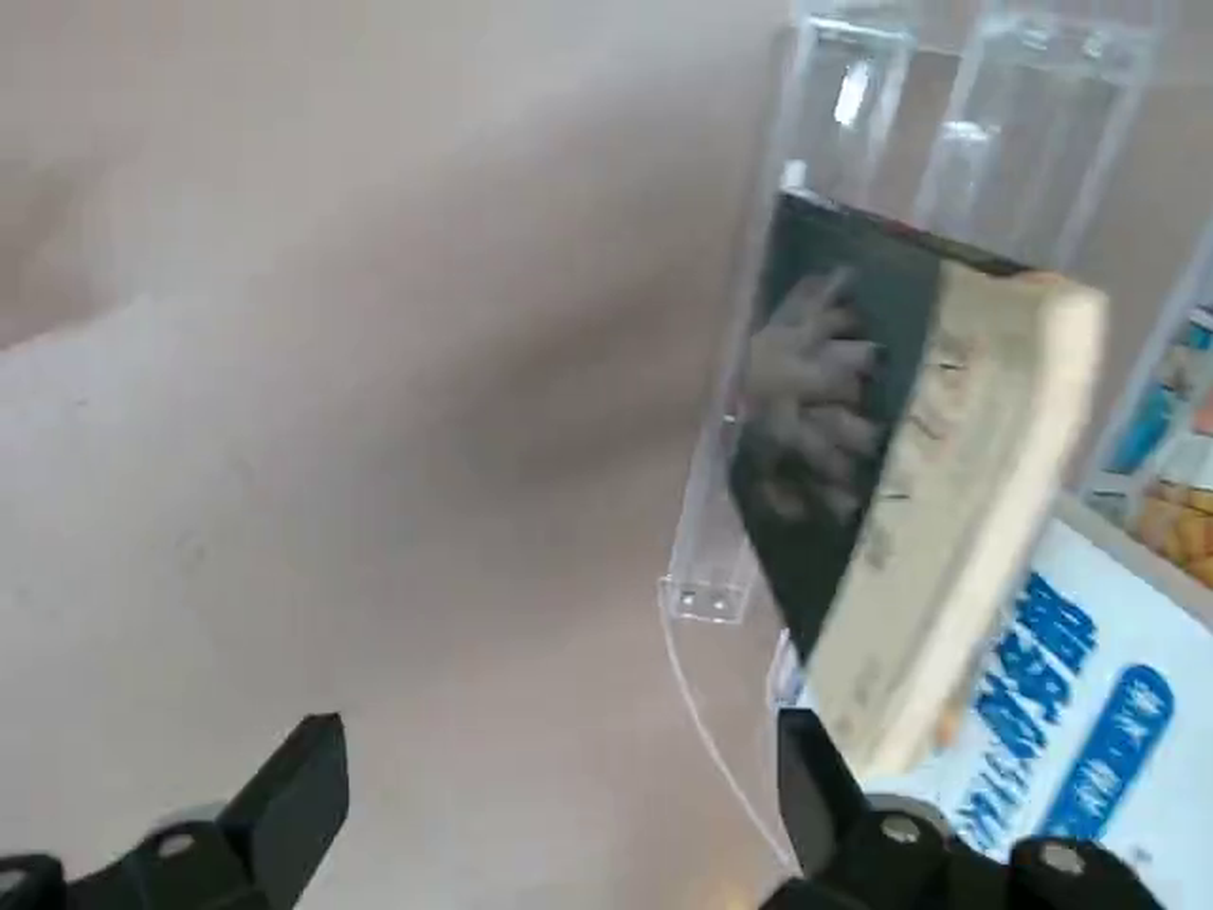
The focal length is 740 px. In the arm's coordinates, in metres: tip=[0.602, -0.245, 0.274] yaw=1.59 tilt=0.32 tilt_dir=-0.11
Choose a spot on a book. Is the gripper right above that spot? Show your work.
Book: pixel (895, 482)
Where the gripper would land: (614, 350)
Gap right in the picture: about 0.096 m
Gap up in the picture: about 0.008 m (measured parallel to the ground, though from here the point appears below the landing spot)
Picture right, in the arm's axes = (cos(yaw), sin(yaw)) = (cos(1.59), sin(1.59)) = (-0.019, 1.000)
Picture up, in the arm's axes = (-sin(yaw), cos(yaw)) = (-1.000, -0.019)
Move = gap right * picture right + gap up * picture up = 0.096 * (-0.019, 1.000) + 0.008 * (-1.000, -0.019) = (-0.010, 0.096) m
New position = tip + move = (0.602, -0.245) + (-0.010, 0.096) = (0.592, -0.149) m
Distance to move = sqrt((-0.010)^2 + 0.096^2) = 0.097 m
Lined up (within 0.02 m)? 0.097 >= 0.02, so no
